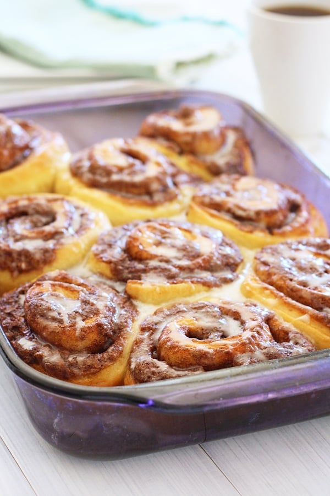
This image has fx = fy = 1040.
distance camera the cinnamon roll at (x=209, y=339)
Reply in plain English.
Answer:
47.9 cm or so.
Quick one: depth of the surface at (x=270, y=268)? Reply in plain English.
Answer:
53.2 cm.
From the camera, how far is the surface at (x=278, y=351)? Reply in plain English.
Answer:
It's about 47.6 cm away.
